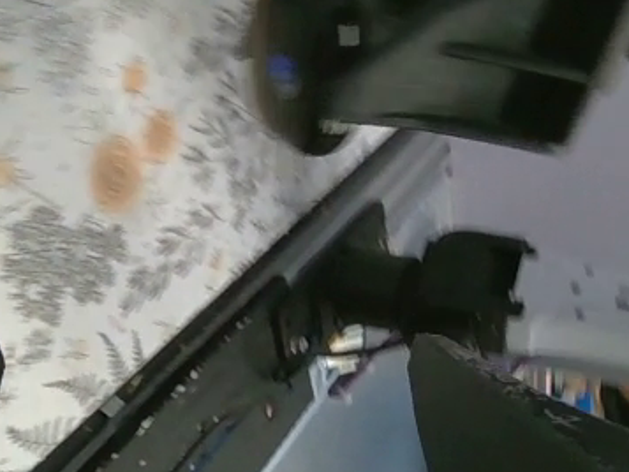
Can you tell how far the surface at (x=524, y=405) is from the camera?
10.8 centimetres

Looking at this photo, what's the depth of the surface at (x=395, y=92)?
21.7 centimetres

please estimate depth for the surface at (x=76, y=129)
36.2 centimetres

Length of the straight line joining the surface at (x=362, y=25) and the surface at (x=524, y=405)?
13.7 centimetres

What's the depth to the surface at (x=598, y=217)?
85.5 centimetres

